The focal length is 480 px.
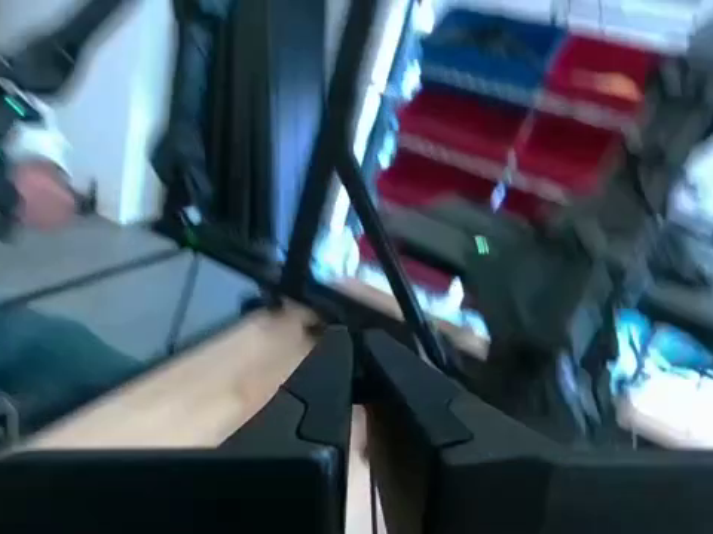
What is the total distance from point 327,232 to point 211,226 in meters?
0.244

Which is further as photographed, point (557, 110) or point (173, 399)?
point (557, 110)

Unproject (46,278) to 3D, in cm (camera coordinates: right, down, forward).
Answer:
(-128.3, 4.6, 187.7)

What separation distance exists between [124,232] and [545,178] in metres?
2.064

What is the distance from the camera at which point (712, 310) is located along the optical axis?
2.726 feet

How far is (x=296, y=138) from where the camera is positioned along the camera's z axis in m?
2.615

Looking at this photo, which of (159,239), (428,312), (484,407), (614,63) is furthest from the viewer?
(159,239)

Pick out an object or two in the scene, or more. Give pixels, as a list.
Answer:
- thin dark strand (389, 261)

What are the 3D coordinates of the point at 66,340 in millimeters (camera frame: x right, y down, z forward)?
(-396, 100, 620)

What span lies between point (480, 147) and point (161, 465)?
2.225 m

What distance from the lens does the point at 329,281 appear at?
75.0cm

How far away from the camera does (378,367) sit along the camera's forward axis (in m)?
0.085

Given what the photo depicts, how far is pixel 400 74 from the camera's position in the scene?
2276 mm

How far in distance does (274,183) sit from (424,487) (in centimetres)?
256.1

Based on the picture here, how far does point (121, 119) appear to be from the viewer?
7.680 feet

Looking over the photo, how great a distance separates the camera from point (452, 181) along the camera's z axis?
2.220m

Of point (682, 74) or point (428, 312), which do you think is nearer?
point (682, 74)

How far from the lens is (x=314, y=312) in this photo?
0.664 m
